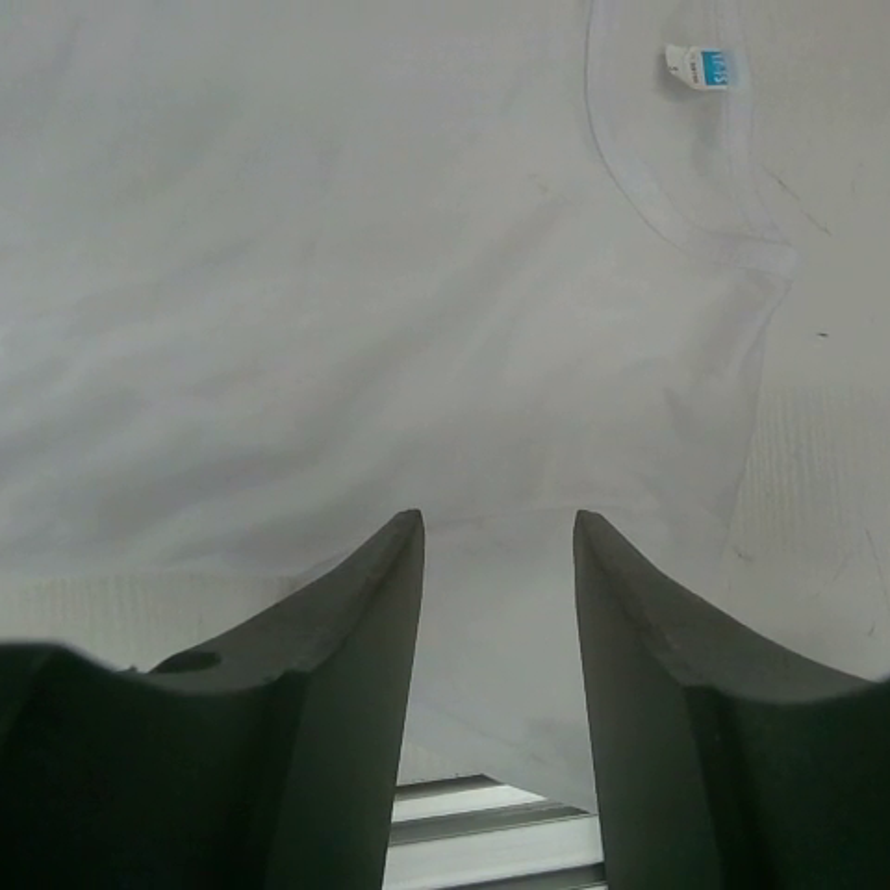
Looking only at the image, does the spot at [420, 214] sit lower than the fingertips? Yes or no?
No.
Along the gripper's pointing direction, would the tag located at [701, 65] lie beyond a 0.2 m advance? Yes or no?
yes
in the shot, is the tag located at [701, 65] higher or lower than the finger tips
In the shot, the tag located at [701, 65] appears higher than the finger tips.
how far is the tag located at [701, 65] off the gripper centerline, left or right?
Looks like 9.4 cm right.
